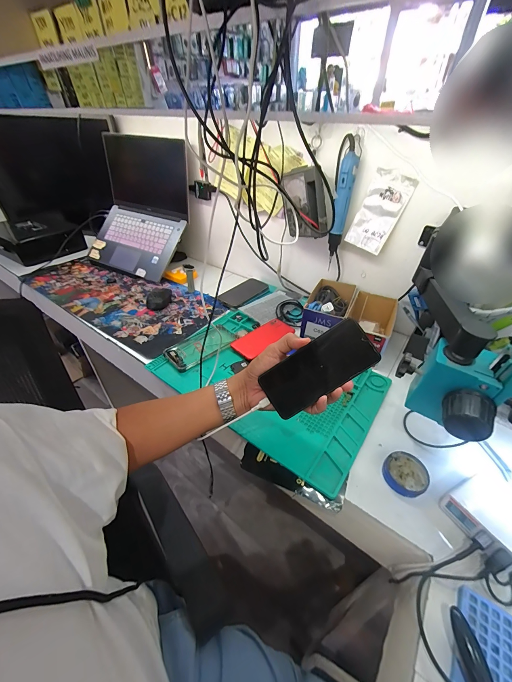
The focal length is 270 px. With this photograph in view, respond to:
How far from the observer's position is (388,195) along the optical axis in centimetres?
58.9

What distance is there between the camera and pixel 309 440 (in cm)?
46.9

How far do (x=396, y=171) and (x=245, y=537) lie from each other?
121.2cm

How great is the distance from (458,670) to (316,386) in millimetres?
308

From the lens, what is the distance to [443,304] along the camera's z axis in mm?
402

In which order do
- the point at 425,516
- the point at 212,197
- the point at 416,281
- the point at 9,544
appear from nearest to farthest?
the point at 9,544, the point at 425,516, the point at 416,281, the point at 212,197

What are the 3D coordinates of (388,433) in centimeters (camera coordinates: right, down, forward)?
(23.6, 16.4, 48.4)

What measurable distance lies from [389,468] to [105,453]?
404 mm

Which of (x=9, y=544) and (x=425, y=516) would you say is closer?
(x=9, y=544)

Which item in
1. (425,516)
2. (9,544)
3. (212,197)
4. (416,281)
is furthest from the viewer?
(212,197)

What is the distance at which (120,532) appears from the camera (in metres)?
0.609

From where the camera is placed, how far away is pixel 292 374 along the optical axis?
383 millimetres

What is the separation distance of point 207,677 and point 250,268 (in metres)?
0.908

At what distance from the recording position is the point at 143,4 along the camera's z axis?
0.590 metres

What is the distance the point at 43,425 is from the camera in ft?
0.828

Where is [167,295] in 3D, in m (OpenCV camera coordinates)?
(-0.262, -0.134, 0.802)

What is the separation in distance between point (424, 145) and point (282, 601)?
1.290 metres

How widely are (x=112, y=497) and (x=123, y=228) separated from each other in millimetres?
948

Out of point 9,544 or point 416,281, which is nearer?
point 9,544

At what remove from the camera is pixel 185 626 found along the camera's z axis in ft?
1.239

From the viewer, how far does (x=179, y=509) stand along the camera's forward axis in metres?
0.486

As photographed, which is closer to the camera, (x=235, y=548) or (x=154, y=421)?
(x=154, y=421)

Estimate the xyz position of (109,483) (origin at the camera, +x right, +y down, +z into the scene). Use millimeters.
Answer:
(-159, 154, 295)
